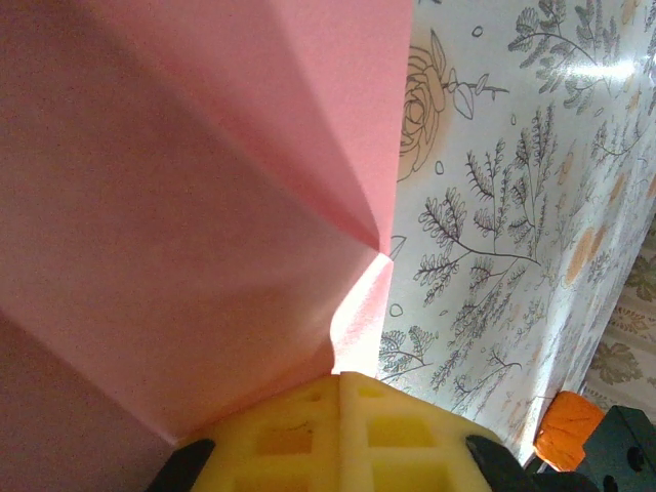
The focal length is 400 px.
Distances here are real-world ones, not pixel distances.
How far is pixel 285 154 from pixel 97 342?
0.036 m

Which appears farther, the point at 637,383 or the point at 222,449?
the point at 637,383

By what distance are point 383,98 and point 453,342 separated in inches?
3.89

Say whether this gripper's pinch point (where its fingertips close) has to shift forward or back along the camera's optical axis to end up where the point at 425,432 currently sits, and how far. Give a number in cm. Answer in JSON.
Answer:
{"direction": "back", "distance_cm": 2.7}

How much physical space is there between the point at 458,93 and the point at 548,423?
1.369 ft

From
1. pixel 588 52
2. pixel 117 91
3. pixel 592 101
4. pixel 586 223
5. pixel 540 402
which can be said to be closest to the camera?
pixel 117 91

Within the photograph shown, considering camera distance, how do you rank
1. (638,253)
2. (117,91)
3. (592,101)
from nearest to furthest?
(117,91)
(592,101)
(638,253)

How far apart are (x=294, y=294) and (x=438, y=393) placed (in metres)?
0.100

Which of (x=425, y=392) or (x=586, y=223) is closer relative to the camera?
(x=425, y=392)

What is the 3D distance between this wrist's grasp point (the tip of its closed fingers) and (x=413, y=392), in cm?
4.6

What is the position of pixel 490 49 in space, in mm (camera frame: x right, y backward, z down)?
(37, -92, -46)

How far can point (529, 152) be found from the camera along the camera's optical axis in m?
0.131

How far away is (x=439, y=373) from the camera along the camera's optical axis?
14.2 centimetres

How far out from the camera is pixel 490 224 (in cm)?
12.8

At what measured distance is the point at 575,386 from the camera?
0.526 meters

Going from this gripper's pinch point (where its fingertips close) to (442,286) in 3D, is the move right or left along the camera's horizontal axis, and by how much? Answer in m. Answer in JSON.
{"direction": "right", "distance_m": 0.031}

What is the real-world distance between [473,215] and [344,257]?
55mm

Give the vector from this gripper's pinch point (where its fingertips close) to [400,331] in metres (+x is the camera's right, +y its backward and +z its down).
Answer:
(0.017, -0.015, -0.011)

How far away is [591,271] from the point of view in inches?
11.81

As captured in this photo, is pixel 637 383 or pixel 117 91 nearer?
pixel 117 91

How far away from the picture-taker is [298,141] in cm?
6.1

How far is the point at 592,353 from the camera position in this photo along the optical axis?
0.527 m

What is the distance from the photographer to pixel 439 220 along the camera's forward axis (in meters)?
0.103

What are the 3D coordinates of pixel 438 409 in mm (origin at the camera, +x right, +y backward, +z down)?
(19, -73, 30)

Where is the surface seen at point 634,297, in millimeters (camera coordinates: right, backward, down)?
(427, -556, 72)

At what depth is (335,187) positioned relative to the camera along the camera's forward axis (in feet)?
0.230

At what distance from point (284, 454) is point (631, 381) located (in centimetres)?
69.2
